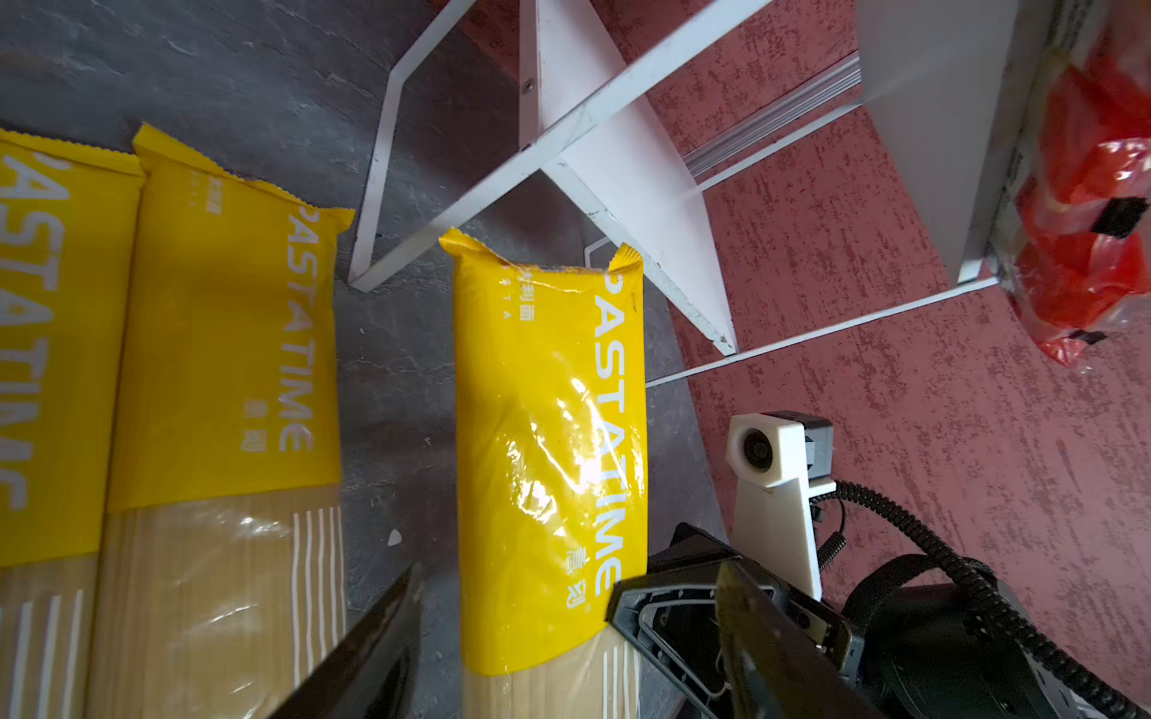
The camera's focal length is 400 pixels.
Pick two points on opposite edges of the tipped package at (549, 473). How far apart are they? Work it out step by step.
Physical span ≈ 8.1 cm
Endpoints: (457, 475), (647, 471)
Span in the image = √((647 − 457)² + (475 − 471)²) = 190 px
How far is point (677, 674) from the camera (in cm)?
18.3
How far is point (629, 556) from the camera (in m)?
0.18
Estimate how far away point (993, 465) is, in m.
0.56
